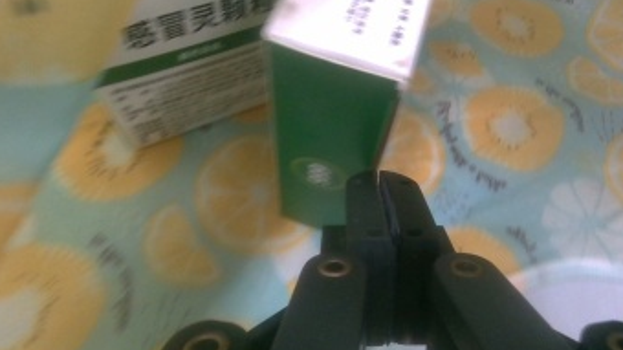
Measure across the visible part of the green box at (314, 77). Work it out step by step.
True span ≈ 2.7 cm
Opposite edges: (270, 66), (398, 98)
Span in the image = √((398 - 270)² + (98 - 66)²) = 132 px
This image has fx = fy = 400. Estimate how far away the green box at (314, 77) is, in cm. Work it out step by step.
Distance = focal length × true span / span in the image = 400 × 2.7 / 132 = 8.2 cm
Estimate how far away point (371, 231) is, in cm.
7.9
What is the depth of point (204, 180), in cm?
15.4
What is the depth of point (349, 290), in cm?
6.5
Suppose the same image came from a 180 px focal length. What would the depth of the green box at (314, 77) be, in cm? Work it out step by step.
Distance = focal length × true span / span in the image = 180 × 2.7 / 132 = 3.7 cm
